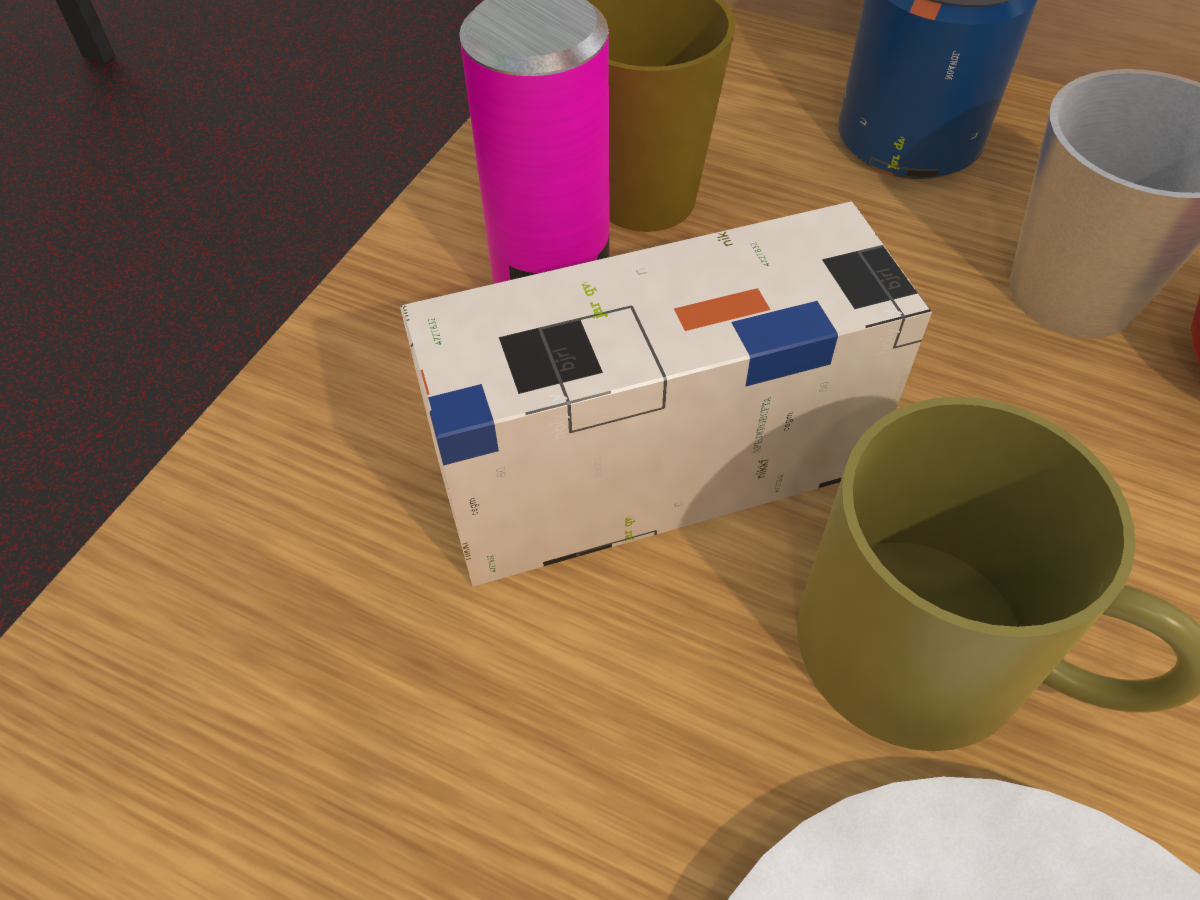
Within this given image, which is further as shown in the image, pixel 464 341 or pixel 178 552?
pixel 178 552

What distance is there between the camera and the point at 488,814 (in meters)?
0.32

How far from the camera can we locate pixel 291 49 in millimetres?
2130

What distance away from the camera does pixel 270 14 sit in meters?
2.21

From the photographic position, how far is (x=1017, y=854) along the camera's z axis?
29.5 centimetres

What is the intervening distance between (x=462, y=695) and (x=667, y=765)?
0.243 ft

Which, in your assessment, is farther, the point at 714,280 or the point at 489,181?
the point at 489,181

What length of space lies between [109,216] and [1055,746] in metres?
1.90

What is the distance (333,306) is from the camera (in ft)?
1.48

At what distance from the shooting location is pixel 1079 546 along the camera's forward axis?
30.4 centimetres

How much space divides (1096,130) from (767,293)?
20.3 centimetres

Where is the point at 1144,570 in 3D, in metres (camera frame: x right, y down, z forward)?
(0.203, 0.045, 0.366)

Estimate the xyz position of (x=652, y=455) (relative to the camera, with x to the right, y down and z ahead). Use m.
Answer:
(0.018, 0.002, 0.334)

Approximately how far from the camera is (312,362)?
432mm

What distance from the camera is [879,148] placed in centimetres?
48.9

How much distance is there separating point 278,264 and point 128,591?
1.47 metres

